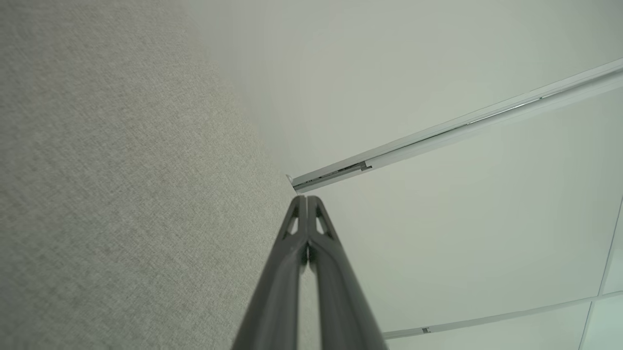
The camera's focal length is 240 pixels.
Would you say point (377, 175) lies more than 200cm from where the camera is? No
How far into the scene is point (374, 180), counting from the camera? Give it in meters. The depth is 0.808m.
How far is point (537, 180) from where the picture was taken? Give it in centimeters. About 74.9cm from the camera.
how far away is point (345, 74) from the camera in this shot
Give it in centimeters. Close to 64.9cm.
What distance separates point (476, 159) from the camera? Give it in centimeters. The depth is 74.2cm.
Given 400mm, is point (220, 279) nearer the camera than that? Yes
